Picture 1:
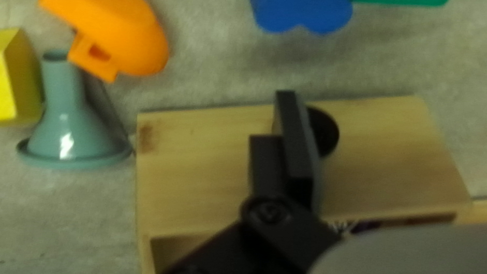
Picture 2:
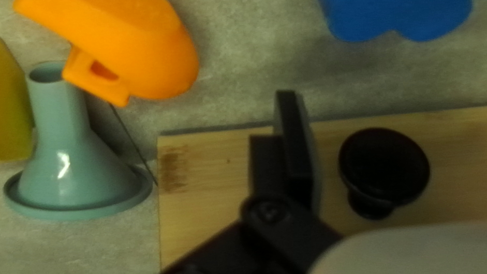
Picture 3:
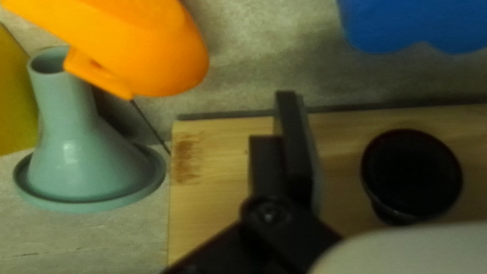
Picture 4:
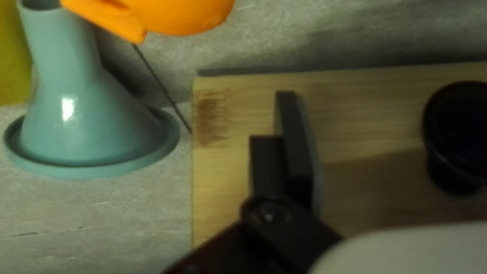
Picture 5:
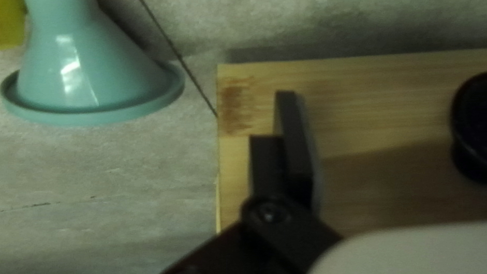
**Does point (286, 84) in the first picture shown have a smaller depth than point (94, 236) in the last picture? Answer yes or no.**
Yes.

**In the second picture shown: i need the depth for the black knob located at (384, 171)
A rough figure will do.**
0.18 metres.

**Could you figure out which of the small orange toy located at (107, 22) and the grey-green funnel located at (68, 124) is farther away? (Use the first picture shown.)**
The grey-green funnel.

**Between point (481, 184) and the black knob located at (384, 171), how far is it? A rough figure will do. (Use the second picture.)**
0.05 metres.

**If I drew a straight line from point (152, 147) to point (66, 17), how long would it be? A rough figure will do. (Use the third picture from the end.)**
0.11 metres.

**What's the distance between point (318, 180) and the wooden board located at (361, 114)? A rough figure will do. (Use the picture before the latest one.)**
0.06 metres.

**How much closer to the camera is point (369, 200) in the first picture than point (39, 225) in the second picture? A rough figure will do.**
0.05 metres.

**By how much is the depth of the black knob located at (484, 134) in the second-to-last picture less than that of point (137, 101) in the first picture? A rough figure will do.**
0.14 metres.

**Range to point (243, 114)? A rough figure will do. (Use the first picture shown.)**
0.27 metres.

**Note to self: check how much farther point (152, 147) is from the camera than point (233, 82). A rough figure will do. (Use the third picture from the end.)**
0.04 metres.

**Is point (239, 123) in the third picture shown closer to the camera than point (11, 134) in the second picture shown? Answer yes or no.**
No.

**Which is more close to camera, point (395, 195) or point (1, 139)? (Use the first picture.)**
Point (395, 195).

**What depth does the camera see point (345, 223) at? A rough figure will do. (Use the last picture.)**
0.16 metres.

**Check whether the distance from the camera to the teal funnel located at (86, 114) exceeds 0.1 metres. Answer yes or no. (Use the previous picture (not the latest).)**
Yes.

